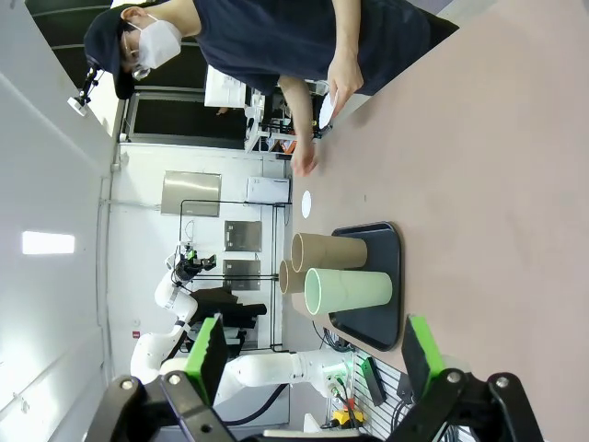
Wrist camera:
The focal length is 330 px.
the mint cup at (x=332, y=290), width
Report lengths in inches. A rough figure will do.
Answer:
3in
